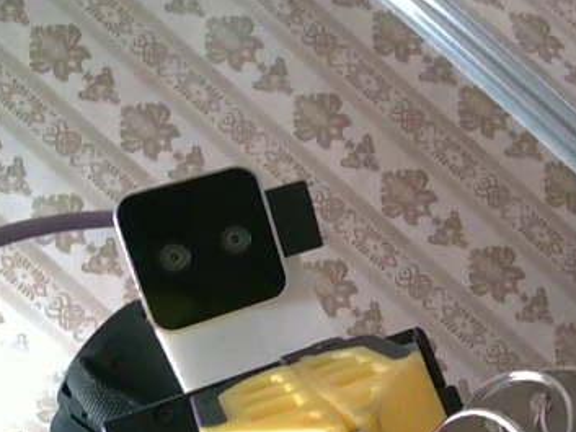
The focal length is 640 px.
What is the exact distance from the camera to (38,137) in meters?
0.776

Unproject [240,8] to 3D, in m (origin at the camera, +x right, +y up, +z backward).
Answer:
(-0.052, 0.241, -0.790)

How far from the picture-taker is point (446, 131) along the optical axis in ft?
2.461

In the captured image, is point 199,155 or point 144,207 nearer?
point 144,207

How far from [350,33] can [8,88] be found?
1.285 ft

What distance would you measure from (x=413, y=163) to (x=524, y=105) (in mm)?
147

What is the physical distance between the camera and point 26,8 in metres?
0.799

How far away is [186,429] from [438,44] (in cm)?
67.1

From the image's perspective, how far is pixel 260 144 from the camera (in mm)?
763

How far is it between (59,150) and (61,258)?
12.2cm

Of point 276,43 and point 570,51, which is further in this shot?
point 276,43

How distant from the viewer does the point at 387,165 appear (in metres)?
0.749

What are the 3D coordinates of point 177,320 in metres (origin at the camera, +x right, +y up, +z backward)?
(-0.031, -0.030, -0.188)

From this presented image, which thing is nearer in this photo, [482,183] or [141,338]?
[141,338]

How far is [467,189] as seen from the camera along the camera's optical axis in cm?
73.7

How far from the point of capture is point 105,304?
2.436 ft

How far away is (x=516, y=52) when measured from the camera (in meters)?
0.715

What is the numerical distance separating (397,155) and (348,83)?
0.337 feet

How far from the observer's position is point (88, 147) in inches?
30.39

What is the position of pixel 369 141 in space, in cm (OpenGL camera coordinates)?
(9.7, 8.7, -75.5)

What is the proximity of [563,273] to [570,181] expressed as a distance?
0.110 meters

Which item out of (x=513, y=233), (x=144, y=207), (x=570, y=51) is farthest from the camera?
(x=513, y=233)

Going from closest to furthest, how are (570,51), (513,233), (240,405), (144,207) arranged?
(240,405) < (144,207) < (570,51) < (513,233)
